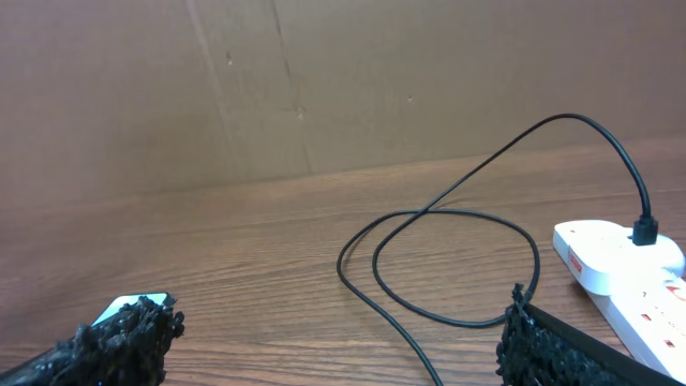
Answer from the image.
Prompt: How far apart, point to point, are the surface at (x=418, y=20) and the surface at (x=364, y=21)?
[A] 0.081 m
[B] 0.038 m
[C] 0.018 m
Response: A

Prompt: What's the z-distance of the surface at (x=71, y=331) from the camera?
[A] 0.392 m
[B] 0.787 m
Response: A

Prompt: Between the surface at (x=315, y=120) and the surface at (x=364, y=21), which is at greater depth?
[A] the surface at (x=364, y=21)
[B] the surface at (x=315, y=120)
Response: B

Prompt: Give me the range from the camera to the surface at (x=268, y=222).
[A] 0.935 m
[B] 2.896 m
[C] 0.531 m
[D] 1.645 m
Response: C

